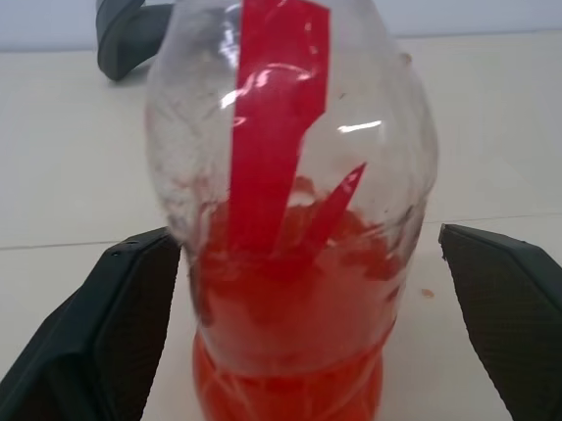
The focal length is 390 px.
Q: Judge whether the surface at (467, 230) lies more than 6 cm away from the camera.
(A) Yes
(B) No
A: A
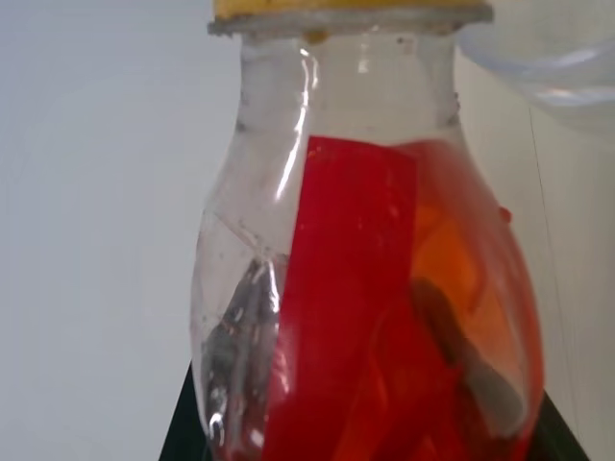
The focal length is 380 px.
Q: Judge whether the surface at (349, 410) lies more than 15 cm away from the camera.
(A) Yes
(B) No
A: B
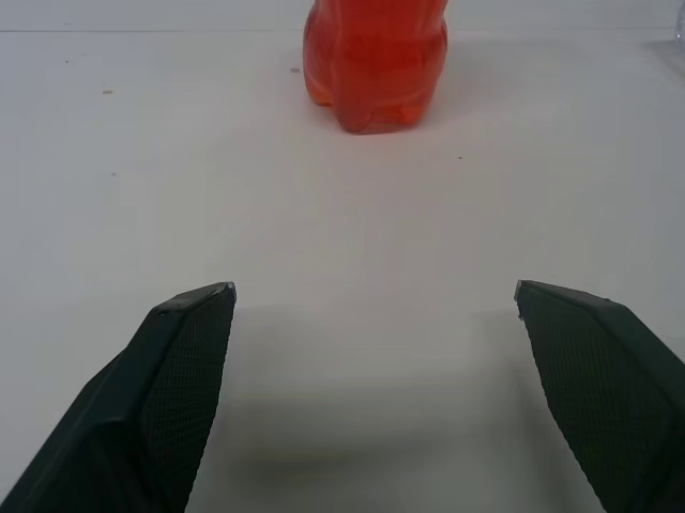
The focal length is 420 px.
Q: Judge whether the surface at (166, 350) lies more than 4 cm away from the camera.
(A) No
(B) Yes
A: B
